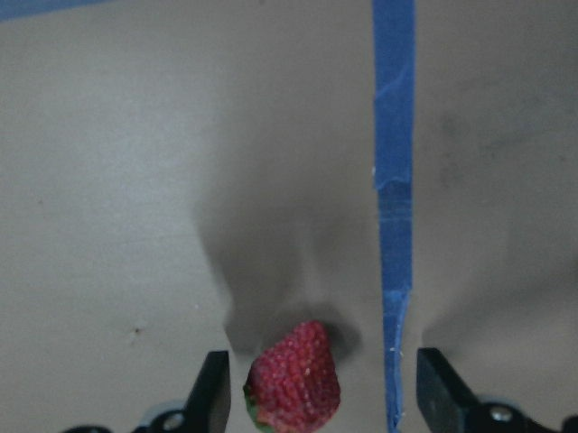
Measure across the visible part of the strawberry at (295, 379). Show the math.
Actual size ≈ 3.0 cm
Opposite edges: (244, 391), (334, 371)
Size in the image = √((334 - 244)² + (391 - 371)²) = 92 px
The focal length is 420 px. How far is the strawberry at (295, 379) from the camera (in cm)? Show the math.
Depth = focal length × actual size / size in the image = 420 × 3.0 / 92 = 13.7 cm
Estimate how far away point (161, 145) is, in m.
0.118
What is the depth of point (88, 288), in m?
0.143
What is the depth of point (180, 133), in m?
0.116
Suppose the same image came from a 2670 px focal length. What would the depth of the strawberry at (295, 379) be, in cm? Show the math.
Depth = focal length × actual size / size in the image = 2670 × 3.0 / 92 = 87.1 cm
